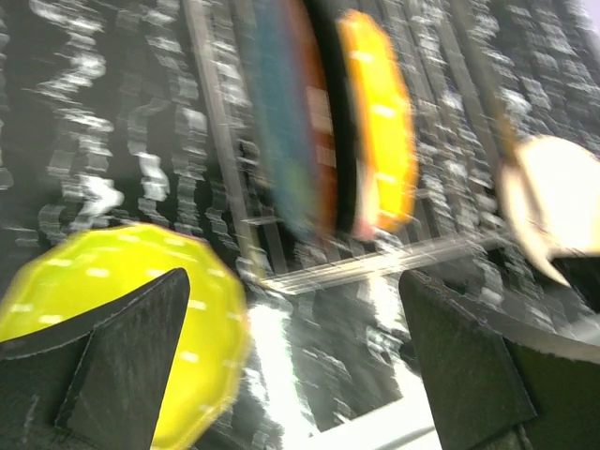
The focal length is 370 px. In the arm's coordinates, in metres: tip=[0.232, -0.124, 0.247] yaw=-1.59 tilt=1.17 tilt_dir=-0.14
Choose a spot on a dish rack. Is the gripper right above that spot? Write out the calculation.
Dish rack: at (349, 260)
Spot straight below the gripper: (235, 309)
Offset right in the image ≈ 0.130 m
Offset up in the image ≈ 0.062 m
Image right, in the arm's axes = (cos(yaw), sin(yaw)) = (cos(-1.59), sin(-1.59)) = (-0.019, -1.000)
Image up, in the arm's axes = (-sin(yaw), cos(yaw)) = (1.000, -0.019)
Move = offset right * image right + offset up * image up = 0.130 * (-0.019, -1.000) + 0.062 * (1.000, -0.019) = (0.060, -0.131) m
Goal = tip + move = (0.232, -0.124) + (0.060, -0.131) = (0.292, -0.255) m
Distance to move = sqrt(0.060^2 + (-0.131)^2) = 0.144 m
Lined up (within 0.02 m)? 0.144 >= 0.02, so no
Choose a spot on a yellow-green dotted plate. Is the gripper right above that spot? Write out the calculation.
Yellow-green dotted plate: at (98, 266)
Spot straight below the gripper: (235, 309)
Offset right in the image ≈ -0.123 m
Offset up in the image ≈ 0.034 m
Image right, in the arm's axes = (cos(yaw), sin(yaw)) = (cos(-1.59), sin(-1.59)) = (-0.019, -1.000)
Image up, in the arm's axes = (-sin(yaw), cos(yaw)) = (1.000, -0.019)
Move = offset right * image right + offset up * image up = -0.123 * (-0.019, -1.000) + 0.034 * (1.000, -0.019) = (0.036, 0.122) m
Goal = tip + move = (0.232, -0.124) + (0.036, 0.122) = (0.268, -0.002) m
Distance to move = sqrt(0.036^2 + 0.122^2) = 0.127 m
Lined up (within 0.02 m)? 0.127 >= 0.02, so no
